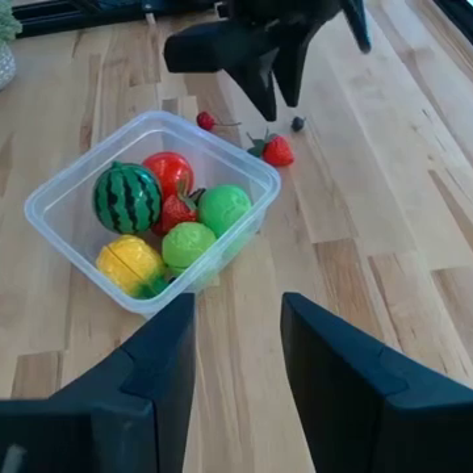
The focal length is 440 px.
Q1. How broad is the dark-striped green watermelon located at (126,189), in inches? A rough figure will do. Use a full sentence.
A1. The estimated width of the dark-striped green watermelon located at (126,189) is 2 in.

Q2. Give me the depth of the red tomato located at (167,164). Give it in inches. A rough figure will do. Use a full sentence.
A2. From the viewpoint of this photo, the red tomato located at (167,164) is 16 in away.

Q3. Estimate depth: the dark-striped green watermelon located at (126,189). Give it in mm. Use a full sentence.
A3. The dark-striped green watermelon located at (126,189) is at a depth of 372 mm.

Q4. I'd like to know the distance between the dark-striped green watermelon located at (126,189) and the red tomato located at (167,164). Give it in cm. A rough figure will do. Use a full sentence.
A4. The estimated distance from the red tomato located at (167,164) to the dark-striped green watermelon located at (126,189) is 5 cm.

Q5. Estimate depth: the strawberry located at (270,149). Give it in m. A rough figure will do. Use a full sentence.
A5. Measured from the camera, the strawberry located at (270,149) is 0.46 m away.

